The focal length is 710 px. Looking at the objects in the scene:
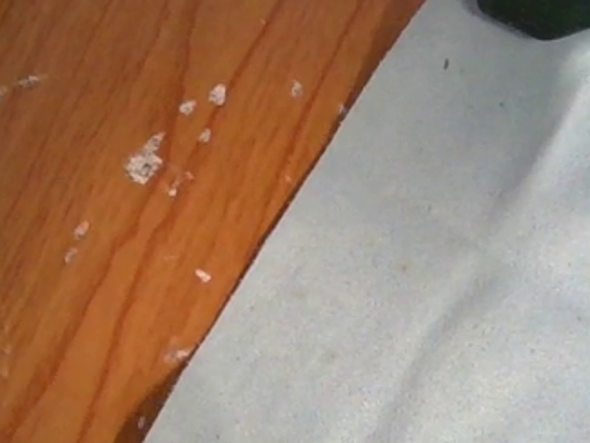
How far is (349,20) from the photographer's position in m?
0.13

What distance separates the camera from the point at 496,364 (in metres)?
0.11

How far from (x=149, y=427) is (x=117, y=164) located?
0.04m

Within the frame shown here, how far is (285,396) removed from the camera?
0.10m

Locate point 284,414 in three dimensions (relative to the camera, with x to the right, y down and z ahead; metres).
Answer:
(-0.002, 0.028, 0.101)

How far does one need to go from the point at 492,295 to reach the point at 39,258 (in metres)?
0.07

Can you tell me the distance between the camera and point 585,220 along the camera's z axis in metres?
0.12

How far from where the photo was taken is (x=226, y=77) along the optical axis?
0.12 metres

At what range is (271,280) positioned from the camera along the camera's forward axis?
0.357ft

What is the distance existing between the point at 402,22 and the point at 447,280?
0.05m

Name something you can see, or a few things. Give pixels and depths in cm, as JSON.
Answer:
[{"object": "cloth", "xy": [523, 400], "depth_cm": 10.6}]

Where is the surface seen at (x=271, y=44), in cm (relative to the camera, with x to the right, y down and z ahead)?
(-0.4, -3.0, 12.3)

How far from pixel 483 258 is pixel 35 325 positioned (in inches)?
2.73

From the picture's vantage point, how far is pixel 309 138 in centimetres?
11.8

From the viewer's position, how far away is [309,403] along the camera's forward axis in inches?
4.03

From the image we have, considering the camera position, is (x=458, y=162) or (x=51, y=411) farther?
(x=458, y=162)
